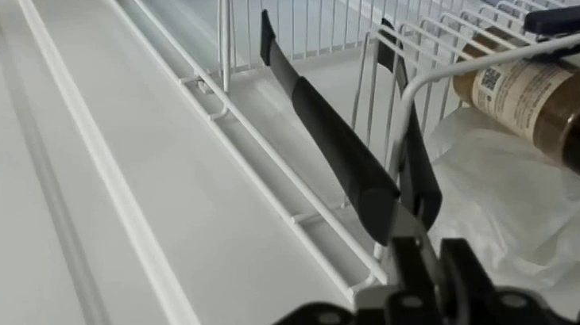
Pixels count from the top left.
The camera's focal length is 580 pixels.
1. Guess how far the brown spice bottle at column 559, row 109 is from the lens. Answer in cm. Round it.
27
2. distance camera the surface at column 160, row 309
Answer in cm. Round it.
30
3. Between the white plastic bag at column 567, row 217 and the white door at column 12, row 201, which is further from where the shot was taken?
white door
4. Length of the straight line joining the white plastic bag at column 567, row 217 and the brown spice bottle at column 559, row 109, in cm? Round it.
5
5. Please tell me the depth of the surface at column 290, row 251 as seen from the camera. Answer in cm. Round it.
32
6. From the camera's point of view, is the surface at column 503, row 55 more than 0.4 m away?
no
